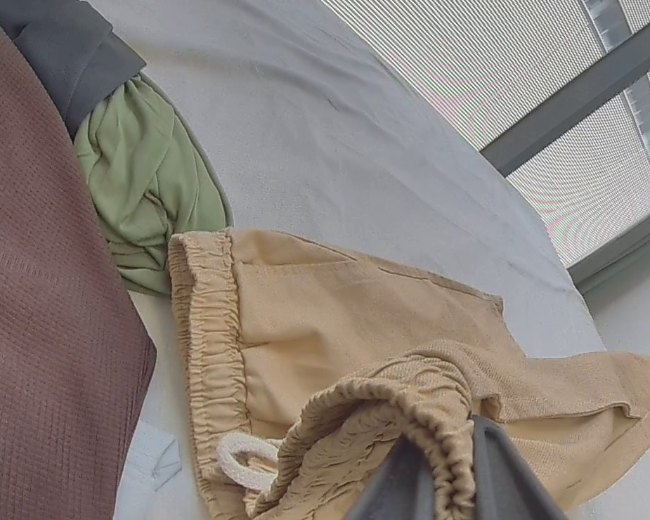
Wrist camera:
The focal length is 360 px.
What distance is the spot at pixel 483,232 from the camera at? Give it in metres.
0.696 metres
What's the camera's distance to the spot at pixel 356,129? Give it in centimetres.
53.9 centimetres
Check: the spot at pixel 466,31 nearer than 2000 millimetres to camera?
yes
